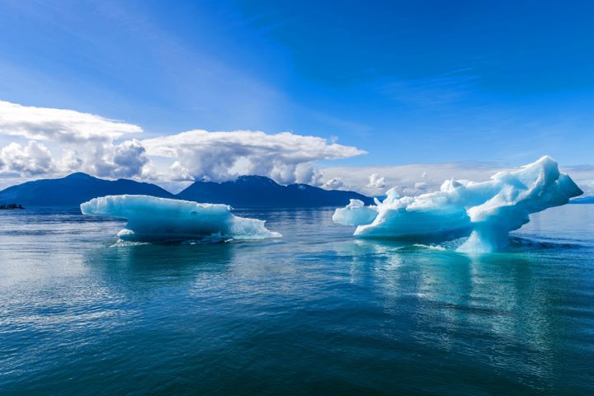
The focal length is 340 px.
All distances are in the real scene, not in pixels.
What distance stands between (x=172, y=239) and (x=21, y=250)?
10625mm

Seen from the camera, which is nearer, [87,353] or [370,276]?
[87,353]

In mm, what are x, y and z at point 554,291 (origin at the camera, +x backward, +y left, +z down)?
(-13070, -9804, 3561)

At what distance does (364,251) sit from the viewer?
24703mm

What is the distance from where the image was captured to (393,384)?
6.61 metres

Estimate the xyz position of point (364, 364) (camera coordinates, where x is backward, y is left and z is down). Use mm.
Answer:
(-7418, -1451, 3588)

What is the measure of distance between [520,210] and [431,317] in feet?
56.0

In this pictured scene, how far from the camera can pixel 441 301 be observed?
1188cm

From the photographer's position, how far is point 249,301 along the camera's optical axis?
1212 cm

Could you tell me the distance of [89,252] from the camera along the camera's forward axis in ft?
79.9

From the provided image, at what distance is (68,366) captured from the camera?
7434mm

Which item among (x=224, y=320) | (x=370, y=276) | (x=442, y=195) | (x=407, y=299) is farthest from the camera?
(x=442, y=195)

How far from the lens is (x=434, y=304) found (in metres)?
11.6

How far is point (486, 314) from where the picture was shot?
1044 cm

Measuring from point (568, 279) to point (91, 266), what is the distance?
76.7 ft

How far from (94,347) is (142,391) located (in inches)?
108

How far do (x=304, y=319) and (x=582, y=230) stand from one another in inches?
1630

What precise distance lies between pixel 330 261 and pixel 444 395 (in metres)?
14.5

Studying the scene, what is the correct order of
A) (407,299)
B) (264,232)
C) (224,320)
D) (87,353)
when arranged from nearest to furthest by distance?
(87,353), (224,320), (407,299), (264,232)

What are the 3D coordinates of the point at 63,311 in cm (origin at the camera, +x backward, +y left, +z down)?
(-1103, 751, 364)

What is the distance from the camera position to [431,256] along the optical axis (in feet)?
72.7

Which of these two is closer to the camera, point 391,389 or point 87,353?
point 391,389

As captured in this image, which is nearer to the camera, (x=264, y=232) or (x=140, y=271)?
(x=140, y=271)
